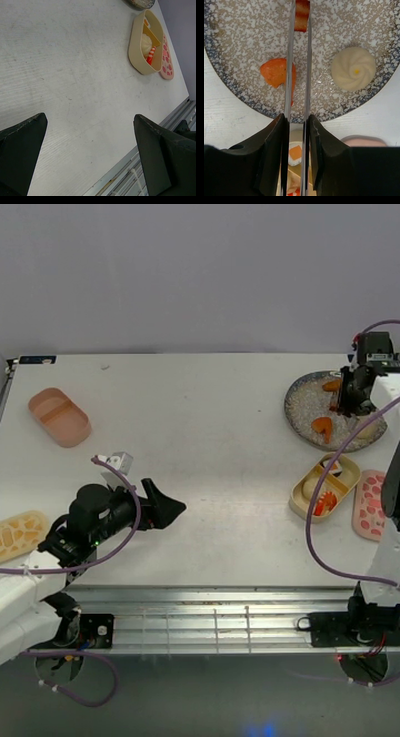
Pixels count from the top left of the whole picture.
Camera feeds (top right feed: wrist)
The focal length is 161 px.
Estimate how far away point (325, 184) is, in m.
0.06
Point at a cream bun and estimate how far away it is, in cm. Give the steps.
Pixel: (353, 68)
Endpoints: (335, 85), (369, 52)
Size in the image = √((369 - 335)² + (85 - 52)²) = 47 px
True size ≈ 6.0 cm
Depth = focal length × true size / size in the image = 161 × 6.0 / 47 = 20.6 cm
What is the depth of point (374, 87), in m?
0.23
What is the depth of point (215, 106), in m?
0.26
